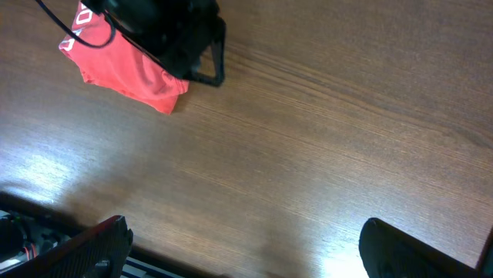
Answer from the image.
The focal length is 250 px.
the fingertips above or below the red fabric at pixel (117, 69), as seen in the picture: Below.
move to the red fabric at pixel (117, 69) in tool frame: Left 178 mm, up 16 mm, forward 280 mm.
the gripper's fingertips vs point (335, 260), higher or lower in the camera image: Higher.
